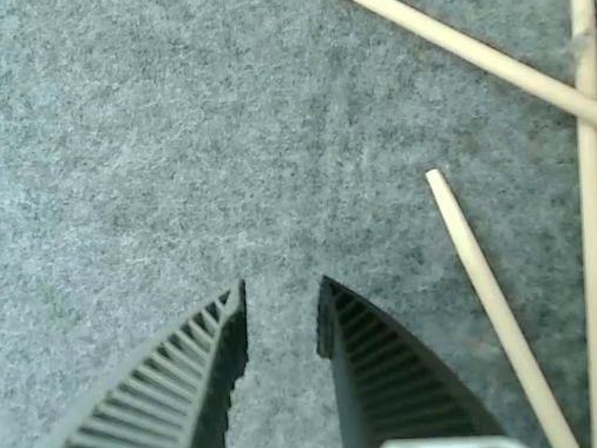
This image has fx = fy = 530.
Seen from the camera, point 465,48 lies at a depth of 6 inches.
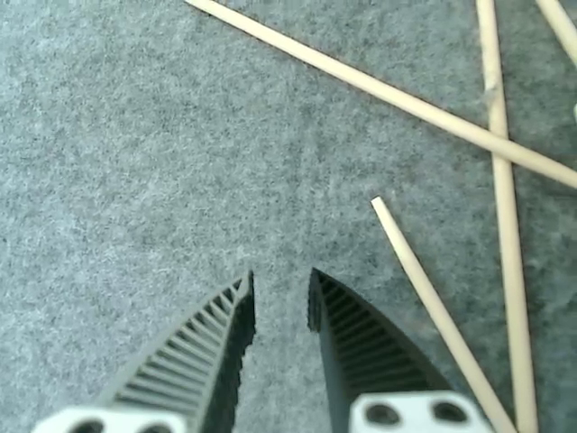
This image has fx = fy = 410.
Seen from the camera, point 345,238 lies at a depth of 6 inches.
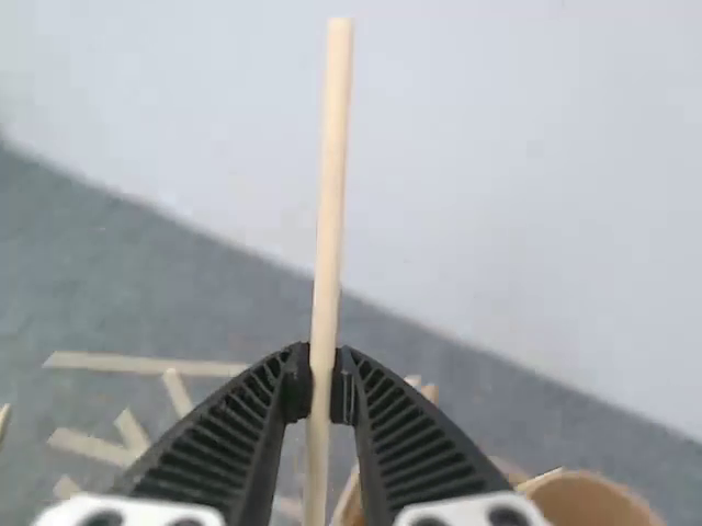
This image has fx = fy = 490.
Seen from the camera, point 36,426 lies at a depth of 14 inches.
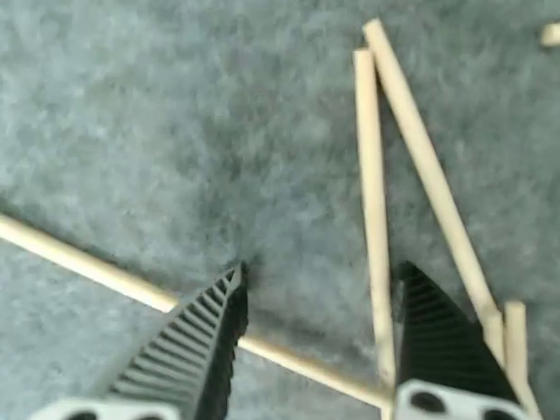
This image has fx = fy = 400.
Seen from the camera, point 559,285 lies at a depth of 5 inches.
